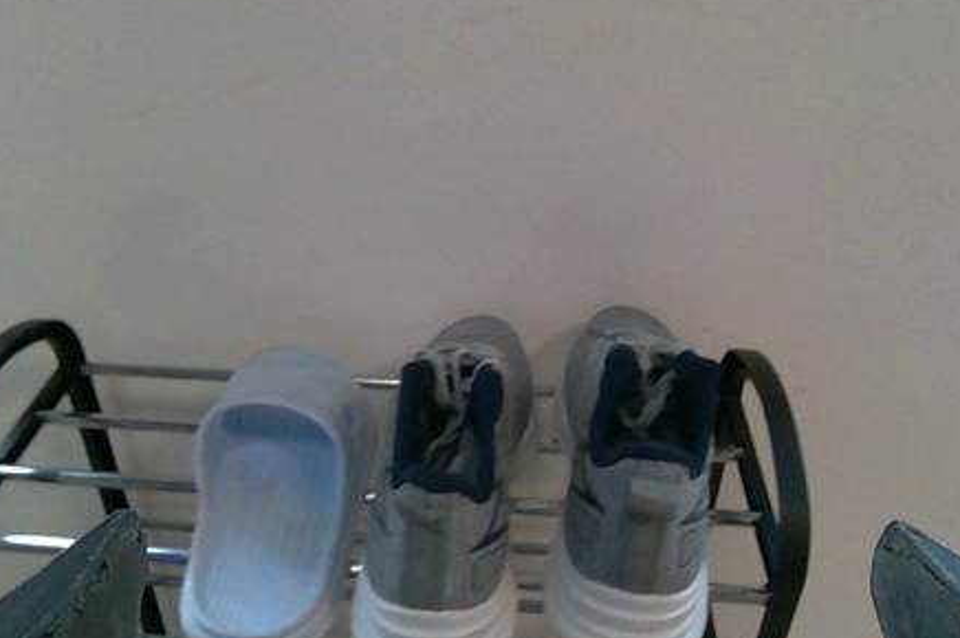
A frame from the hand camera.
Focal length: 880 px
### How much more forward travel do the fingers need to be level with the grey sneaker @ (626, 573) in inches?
9.4

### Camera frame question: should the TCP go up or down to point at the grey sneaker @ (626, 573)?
down

